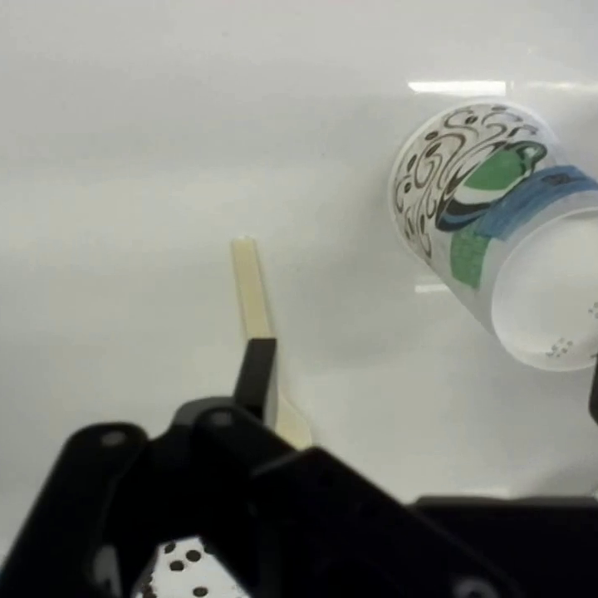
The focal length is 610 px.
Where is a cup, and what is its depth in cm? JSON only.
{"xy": [545, 254], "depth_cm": 19.4}
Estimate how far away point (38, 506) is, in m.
0.09
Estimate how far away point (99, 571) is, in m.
0.08
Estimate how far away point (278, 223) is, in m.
0.30
